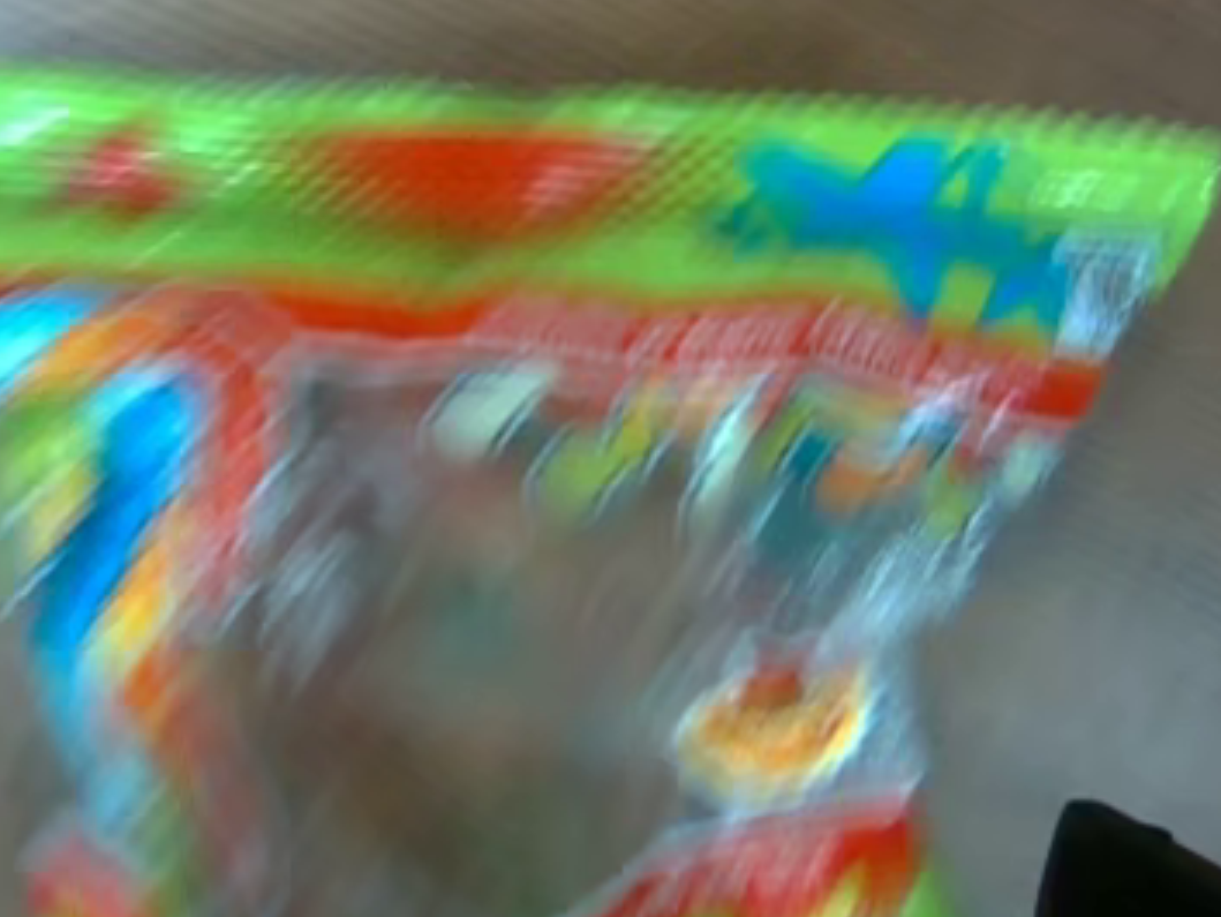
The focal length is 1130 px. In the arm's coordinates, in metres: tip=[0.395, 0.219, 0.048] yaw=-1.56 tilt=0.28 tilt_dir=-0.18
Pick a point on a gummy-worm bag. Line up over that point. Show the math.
Gummy-worm bag: pixel (524, 410)
Where the gripper would land: (478, 628)
Offset right in the picture ≈ 0.005 m
Offset up in the picture ≈ 0.031 m
Picture right, in the arm's axes = (cos(yaw), sin(yaw)) = (cos(-1.56), sin(-1.56)) = (0.011, -1.000)
Picture up, in the arm's axes = (-sin(yaw), cos(yaw)) = (1.000, 0.011)
Move = offset right × picture right + offset up × picture up = 0.005 × (0.011, -1.000) + 0.031 × (1.000, 0.011) = (0.031, -0.005) m
New position = tip + move = (0.395, 0.219) + (0.031, -0.005) = (0.426, 0.214) m
Distance to move = √(0.031² + (-0.005)²) = 0.031 m
Already lined up (within 0.02 m)? 0.031 ≥ 0.02, so no
